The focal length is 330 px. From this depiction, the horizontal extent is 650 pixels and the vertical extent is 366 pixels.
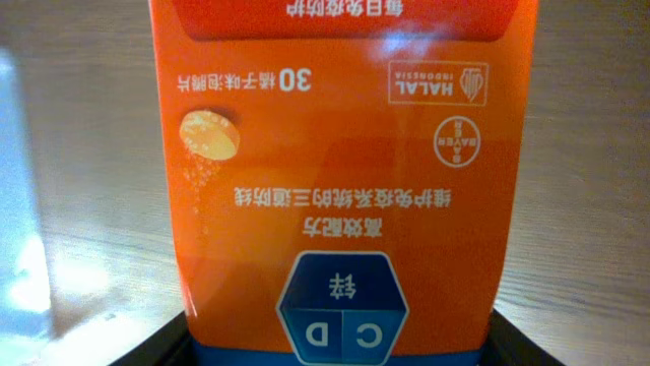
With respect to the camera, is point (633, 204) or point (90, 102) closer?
point (633, 204)

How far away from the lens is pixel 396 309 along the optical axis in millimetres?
61

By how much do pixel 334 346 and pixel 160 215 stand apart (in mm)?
278

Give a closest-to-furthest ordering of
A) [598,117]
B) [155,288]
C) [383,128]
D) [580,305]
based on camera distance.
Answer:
[383,128]
[598,117]
[580,305]
[155,288]

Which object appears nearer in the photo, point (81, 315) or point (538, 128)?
point (538, 128)

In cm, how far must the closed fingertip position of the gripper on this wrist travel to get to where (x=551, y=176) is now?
22.4

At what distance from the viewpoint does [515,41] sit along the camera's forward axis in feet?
0.182

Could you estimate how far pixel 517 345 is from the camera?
0.061 metres

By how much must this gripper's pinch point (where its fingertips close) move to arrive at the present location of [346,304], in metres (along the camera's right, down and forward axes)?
(0.005, -0.012, -0.034)

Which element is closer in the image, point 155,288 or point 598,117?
point 598,117

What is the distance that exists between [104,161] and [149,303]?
141 millimetres

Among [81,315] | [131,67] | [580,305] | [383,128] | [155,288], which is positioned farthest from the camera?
[81,315]

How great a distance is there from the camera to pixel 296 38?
55mm

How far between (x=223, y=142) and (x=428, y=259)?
0.043 meters

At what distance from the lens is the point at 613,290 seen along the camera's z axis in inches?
9.61

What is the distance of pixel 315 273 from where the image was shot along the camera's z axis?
0.061 meters

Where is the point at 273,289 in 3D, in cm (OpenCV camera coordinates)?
(-0.9, 2.0, 6.1)

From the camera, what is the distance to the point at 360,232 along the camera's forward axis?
0.060 m

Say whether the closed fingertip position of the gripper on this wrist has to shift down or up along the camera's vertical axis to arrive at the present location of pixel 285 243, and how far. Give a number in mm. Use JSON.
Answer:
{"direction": "up", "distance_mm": 24}

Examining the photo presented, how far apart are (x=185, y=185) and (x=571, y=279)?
0.294 m

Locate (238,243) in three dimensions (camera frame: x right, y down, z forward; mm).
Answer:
(-15, 11, 61)

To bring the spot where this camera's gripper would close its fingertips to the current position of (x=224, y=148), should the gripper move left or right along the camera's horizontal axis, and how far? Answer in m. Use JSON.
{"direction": "left", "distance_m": 0.017}

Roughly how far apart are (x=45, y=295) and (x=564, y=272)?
480 millimetres

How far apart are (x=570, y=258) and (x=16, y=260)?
0.508 meters

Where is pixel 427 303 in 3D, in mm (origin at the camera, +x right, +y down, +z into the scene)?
(20, 23, 61)

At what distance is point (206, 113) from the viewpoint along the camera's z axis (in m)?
0.058

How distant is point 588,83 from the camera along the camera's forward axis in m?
0.224
